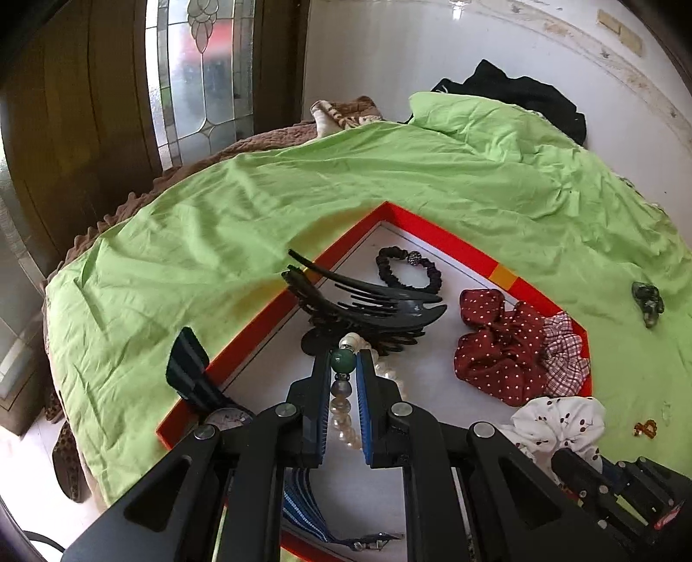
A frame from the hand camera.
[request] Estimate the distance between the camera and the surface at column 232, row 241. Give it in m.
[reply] I'd estimate 0.225 m.
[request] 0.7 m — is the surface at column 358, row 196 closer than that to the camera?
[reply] yes
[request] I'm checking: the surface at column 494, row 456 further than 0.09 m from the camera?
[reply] no
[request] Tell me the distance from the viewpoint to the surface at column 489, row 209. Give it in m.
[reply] Somewhere near 0.353 m.
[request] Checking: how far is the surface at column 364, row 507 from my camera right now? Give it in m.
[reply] Close to 0.112 m.
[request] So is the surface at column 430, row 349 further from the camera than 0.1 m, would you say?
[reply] yes
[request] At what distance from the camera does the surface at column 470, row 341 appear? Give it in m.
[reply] I'd estimate 0.166 m.
